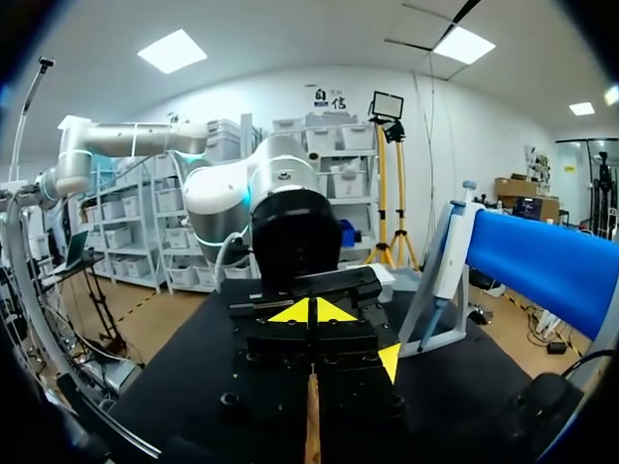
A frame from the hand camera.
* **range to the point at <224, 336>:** 0.4 m
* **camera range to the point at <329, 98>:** 2.1 m
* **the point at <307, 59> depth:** 1.8 m
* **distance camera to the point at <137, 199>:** 1.9 m
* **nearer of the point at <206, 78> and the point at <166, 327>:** The point at <166, 327>
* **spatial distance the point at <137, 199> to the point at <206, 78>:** 1.7 m
